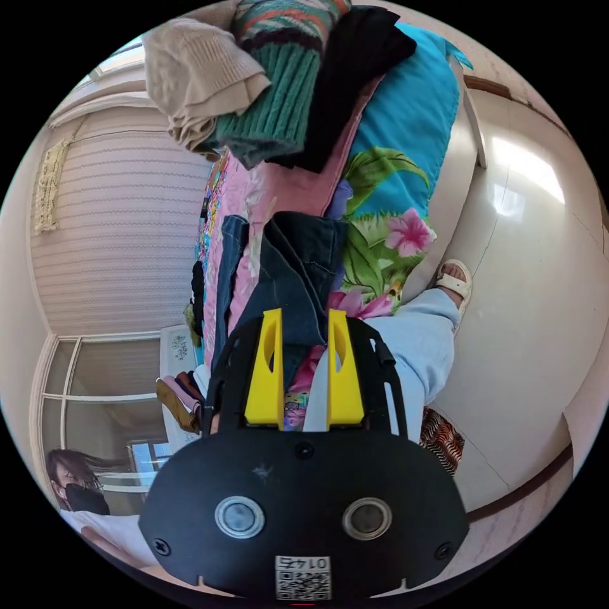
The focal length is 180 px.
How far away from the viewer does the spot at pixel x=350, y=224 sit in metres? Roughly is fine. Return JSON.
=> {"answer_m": 0.15}
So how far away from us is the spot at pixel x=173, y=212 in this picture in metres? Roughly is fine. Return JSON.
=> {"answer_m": 1.18}
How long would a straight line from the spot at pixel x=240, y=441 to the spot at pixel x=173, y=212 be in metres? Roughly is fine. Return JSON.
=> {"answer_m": 1.86}
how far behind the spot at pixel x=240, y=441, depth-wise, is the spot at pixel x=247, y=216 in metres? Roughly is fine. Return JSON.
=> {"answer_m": 0.26}
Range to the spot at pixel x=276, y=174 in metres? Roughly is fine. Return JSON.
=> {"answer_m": 0.21}
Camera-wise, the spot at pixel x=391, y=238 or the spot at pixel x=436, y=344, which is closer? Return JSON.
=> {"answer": "spot at pixel x=391, y=238"}
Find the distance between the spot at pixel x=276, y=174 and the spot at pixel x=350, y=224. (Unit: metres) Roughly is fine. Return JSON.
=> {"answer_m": 0.16}
